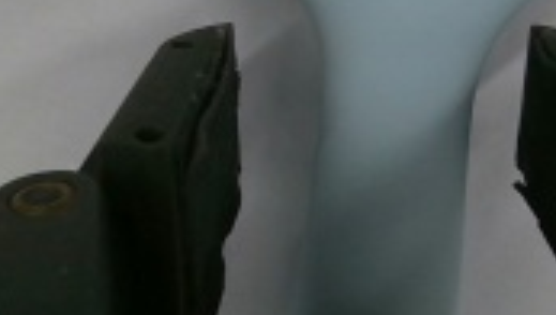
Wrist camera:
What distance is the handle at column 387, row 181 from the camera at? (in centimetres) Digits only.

8.5

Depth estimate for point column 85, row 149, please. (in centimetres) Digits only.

12.3

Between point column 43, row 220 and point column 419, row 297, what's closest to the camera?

point column 43, row 220

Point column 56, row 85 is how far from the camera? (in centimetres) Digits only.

12.0

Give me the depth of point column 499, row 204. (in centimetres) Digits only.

12.5

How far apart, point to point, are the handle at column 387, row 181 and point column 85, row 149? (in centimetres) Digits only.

5.9

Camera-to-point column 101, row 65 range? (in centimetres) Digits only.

11.9

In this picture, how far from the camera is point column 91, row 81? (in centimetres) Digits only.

12.0

